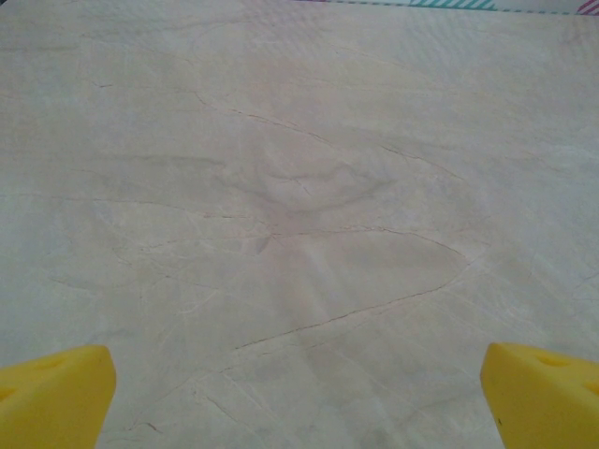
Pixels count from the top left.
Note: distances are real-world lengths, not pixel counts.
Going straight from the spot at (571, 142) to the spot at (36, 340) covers 317 millimetres.
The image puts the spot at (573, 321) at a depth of 163 millimetres.
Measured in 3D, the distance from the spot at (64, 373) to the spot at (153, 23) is 319 millimetres.
